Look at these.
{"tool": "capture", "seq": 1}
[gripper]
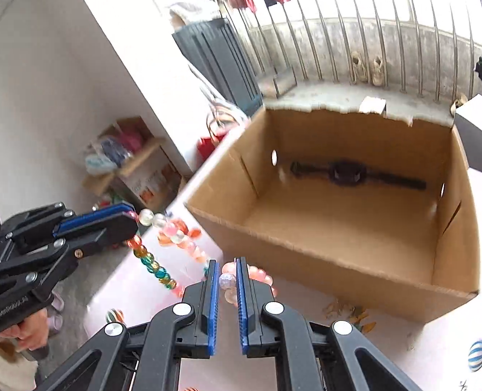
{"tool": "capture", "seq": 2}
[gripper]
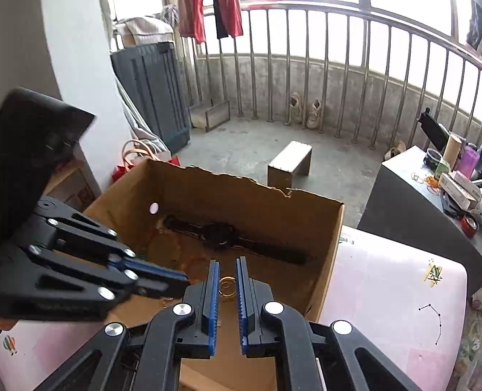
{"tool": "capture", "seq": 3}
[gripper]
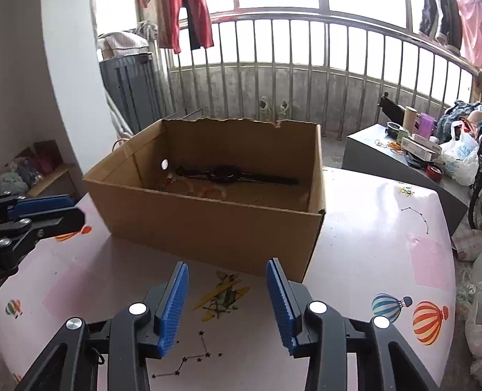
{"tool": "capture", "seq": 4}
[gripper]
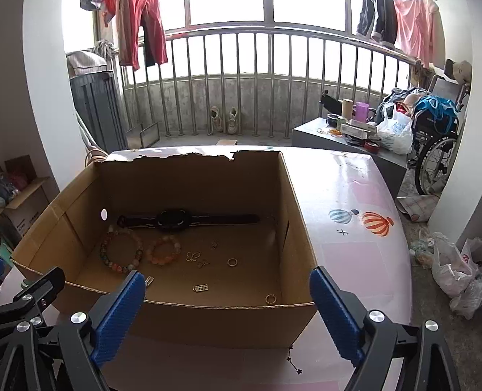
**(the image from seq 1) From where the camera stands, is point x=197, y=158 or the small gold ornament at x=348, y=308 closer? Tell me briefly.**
Going with the small gold ornament at x=348, y=308.

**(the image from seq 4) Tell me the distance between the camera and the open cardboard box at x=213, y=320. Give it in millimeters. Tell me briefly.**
The open cardboard box at x=213, y=320 sits about 135 millimeters away.

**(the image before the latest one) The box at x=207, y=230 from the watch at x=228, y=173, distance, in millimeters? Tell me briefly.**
It comes to 203 millimeters.

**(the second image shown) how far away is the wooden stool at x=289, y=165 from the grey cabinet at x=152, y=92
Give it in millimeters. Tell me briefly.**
Roughly 890 millimeters in a straight line.

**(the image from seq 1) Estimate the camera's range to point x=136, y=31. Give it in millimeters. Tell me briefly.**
Depth: 704 millimeters.

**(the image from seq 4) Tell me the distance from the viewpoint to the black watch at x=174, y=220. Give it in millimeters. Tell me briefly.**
That's 334 millimeters.

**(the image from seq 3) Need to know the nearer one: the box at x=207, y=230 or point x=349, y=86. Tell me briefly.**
The box at x=207, y=230.

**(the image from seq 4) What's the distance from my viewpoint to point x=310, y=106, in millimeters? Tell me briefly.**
Close to 1875 millimeters.

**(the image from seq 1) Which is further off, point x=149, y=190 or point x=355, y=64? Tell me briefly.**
I think point x=355, y=64.

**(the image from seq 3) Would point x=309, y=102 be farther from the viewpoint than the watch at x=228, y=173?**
yep

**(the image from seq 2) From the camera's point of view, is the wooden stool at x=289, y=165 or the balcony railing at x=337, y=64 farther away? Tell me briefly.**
The balcony railing sits farther back.

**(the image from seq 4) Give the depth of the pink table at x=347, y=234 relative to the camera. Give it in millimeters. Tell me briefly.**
330 millimeters, roughly.

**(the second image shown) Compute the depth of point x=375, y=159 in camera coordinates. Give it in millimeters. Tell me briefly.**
1408 millimeters from the camera.

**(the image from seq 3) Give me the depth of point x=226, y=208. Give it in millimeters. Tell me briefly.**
Point x=226, y=208 sits about 195 millimeters away.

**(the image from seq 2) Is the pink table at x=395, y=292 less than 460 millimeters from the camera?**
yep

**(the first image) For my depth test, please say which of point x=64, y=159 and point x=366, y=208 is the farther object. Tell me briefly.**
It would be point x=64, y=159.

